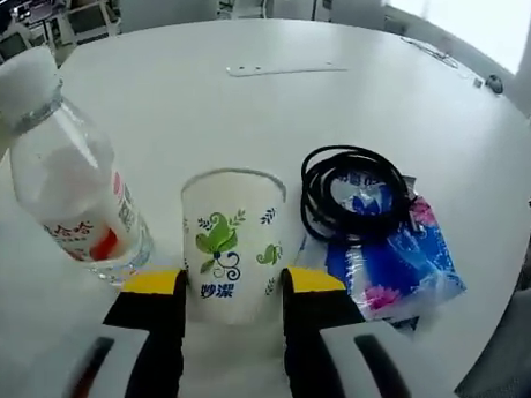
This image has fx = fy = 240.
Input: After applying np.flipud to the image, which would appear lower, the paper cup or the broad white cap seen at (36, 88)? Return JSON.
Output: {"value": "the broad white cap"}
Input: If a tape measure were stretched from the paper cup to the bottle seen at (69, 184), which way would it unroll in the image, right or left? Return JSON.
Output: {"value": "left"}
Input: Were the wrist camera rolled upside down about its lens axis, would the paper cup show up to the right or left of the bottle seen at (69, 184)? Return JSON.
Output: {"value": "left"}
Input: One statement says the broad white cap seen at (36, 88) is right of the image centre; another says it is left. Which should be rejected, the second or the first? Return JSON.
Output: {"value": "the first"}
Input: To bring the camera into contact with one of the paper cup or the broad white cap seen at (36, 88), which needs less travel? Return JSON.
Output: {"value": "the broad white cap"}
